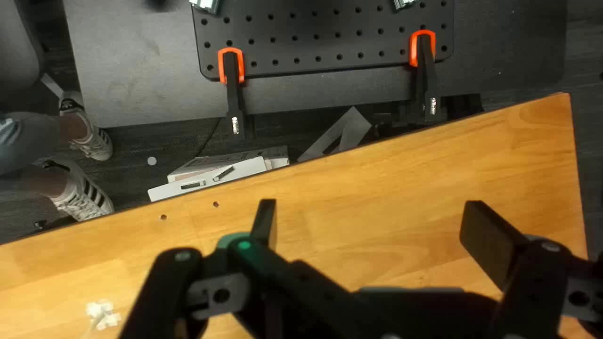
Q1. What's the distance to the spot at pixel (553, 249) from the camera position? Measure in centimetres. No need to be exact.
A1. 11 centimetres

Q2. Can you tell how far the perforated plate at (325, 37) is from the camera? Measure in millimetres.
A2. 419 millimetres

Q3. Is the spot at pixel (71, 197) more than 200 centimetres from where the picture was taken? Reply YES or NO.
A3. NO

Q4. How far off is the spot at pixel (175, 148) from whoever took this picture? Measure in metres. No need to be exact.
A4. 1.23 metres

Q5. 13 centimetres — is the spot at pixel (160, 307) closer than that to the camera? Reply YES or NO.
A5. YES

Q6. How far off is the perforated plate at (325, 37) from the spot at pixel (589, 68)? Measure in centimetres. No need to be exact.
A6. 145 centimetres

